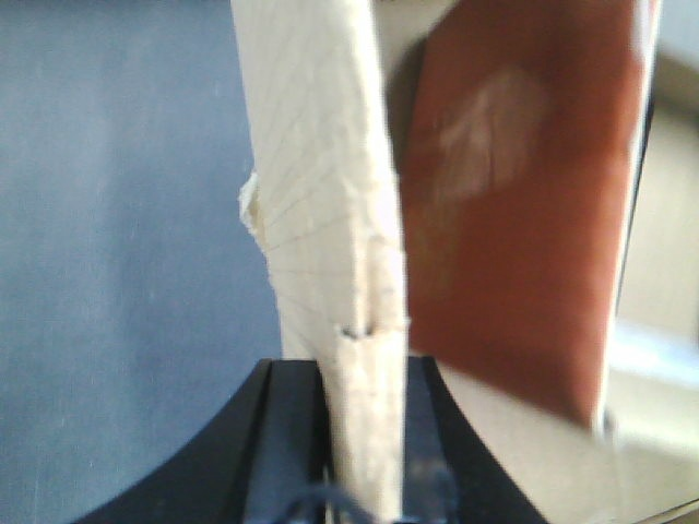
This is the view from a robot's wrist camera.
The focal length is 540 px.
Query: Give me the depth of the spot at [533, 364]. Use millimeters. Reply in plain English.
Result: It's about 184 millimetres away.
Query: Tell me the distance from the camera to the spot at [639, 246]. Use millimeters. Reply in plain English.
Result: Roughly 316 millimetres from the viewpoint.
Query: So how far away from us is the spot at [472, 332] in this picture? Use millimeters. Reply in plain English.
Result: 222 millimetres or so.
